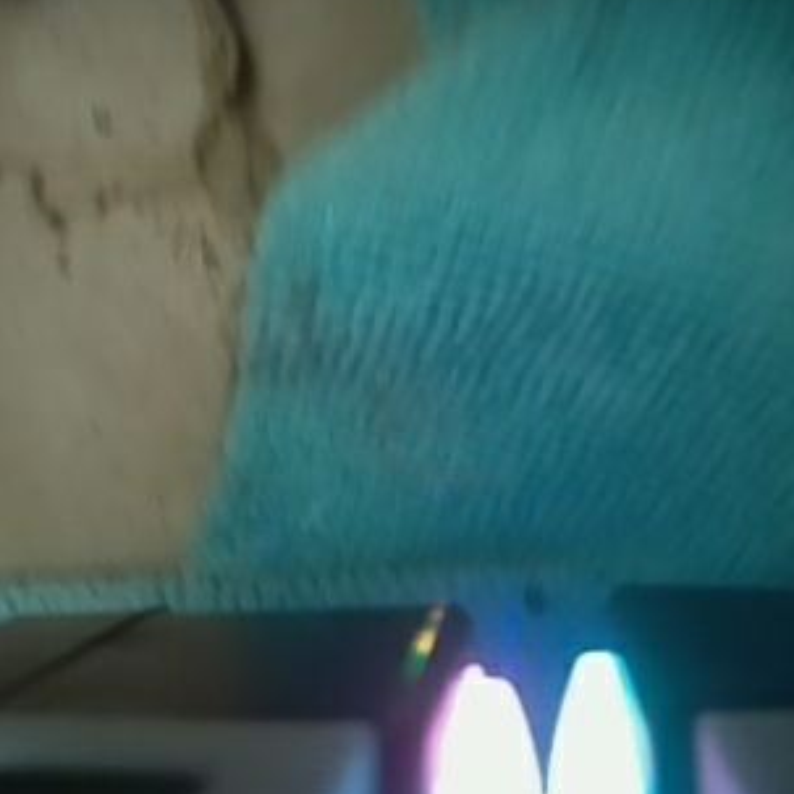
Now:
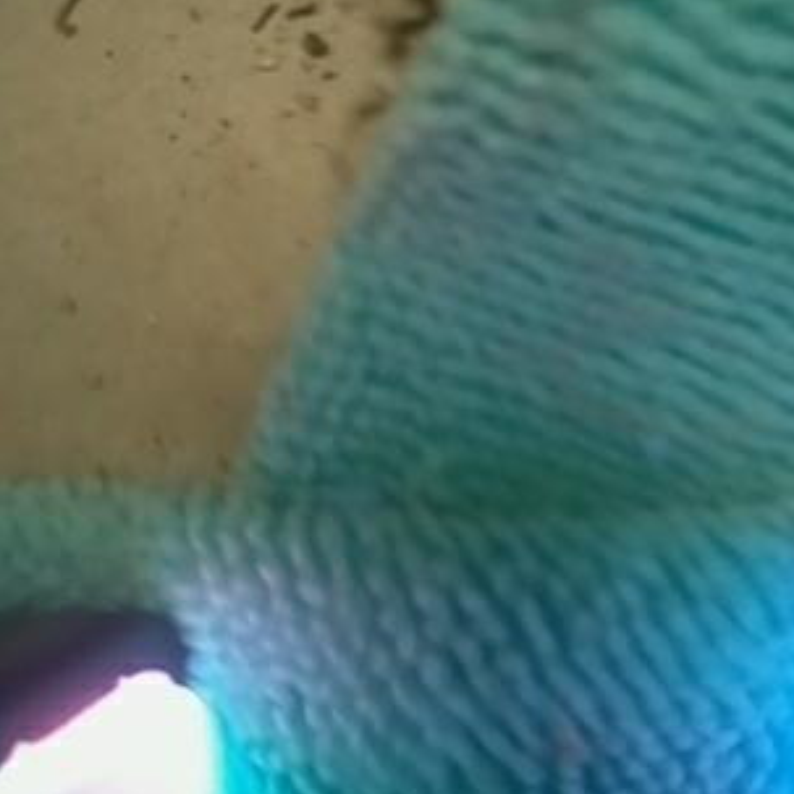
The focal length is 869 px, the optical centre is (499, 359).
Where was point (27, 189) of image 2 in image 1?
[60, 371]
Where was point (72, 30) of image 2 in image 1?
[68, 273]
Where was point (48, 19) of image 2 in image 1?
[53, 268]
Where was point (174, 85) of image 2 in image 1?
[133, 296]
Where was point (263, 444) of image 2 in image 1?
[221, 504]
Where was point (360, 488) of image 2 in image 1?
[281, 524]
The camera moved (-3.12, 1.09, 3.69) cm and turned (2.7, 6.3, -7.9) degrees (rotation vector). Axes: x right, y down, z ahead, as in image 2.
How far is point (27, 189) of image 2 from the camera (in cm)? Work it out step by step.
Same point in image 1: (60, 371)
Lens distortion: too large to triangulate
Depth ≈ 6.5 cm
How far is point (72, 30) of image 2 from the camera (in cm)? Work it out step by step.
Same point in image 1: (68, 273)
Lens distortion: too large to triangulate
Depth ≈ 6.4 cm
